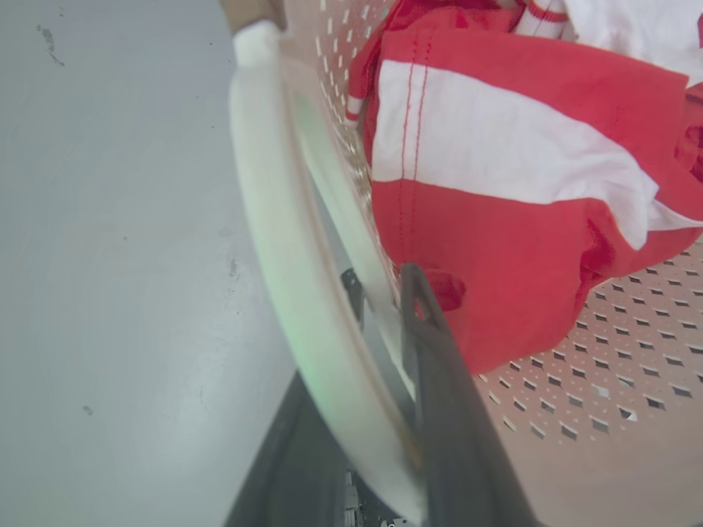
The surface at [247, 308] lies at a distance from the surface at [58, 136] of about 0.310 meters.
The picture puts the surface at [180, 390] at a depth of 0.530 meters.
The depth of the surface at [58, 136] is 0.458 meters.
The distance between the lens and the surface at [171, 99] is 0.455 meters.
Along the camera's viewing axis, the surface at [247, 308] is 0.482 meters out.
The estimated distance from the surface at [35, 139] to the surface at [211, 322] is 0.307 meters.
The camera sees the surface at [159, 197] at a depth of 0.478 meters.
